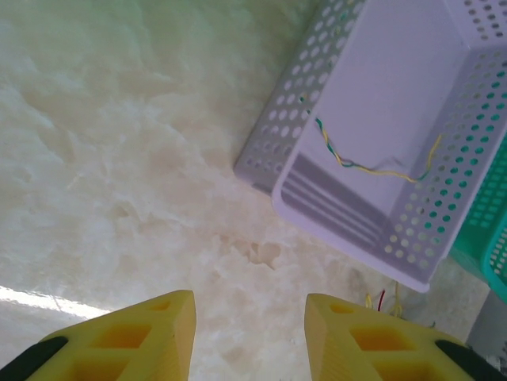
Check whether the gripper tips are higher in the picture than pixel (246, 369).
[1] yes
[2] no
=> [1] yes
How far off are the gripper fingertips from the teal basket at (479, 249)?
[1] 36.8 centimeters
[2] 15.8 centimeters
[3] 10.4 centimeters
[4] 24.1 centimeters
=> [1] 36.8 centimeters
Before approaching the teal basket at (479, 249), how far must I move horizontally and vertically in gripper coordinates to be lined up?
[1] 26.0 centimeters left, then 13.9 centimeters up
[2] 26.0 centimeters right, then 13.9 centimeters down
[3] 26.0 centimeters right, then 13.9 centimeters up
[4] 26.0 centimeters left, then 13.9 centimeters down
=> [2] 26.0 centimeters right, then 13.9 centimeters down
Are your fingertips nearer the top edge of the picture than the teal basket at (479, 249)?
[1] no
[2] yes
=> [1] no
